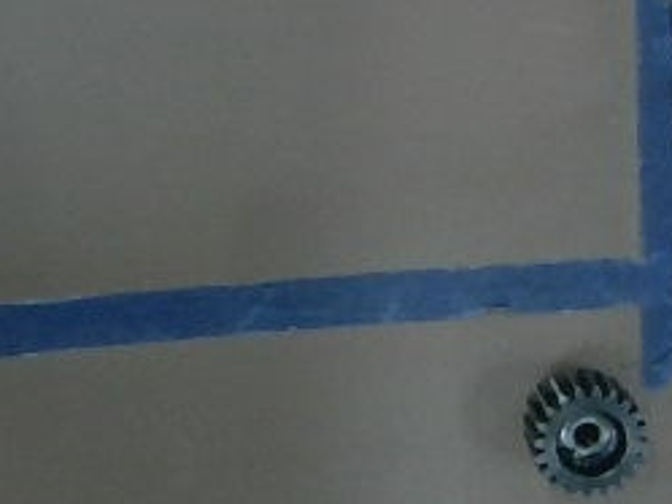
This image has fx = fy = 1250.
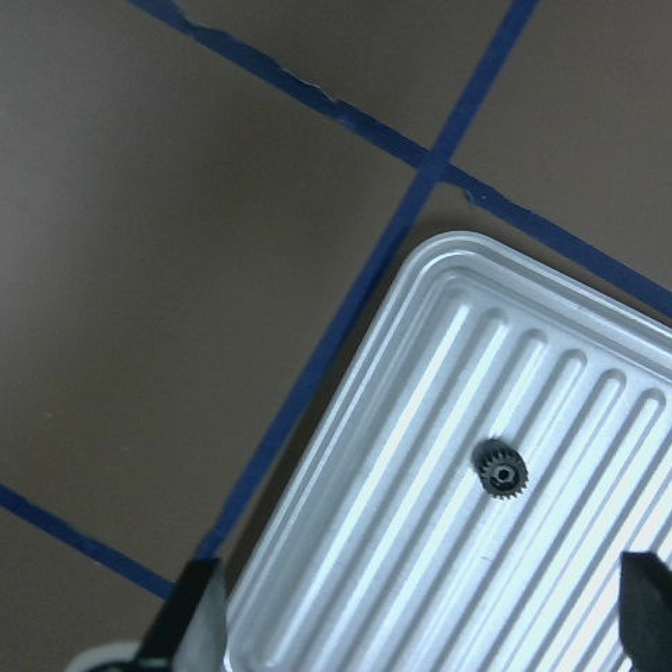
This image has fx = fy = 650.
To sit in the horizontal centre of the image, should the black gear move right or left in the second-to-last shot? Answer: Left
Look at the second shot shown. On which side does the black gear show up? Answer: Right
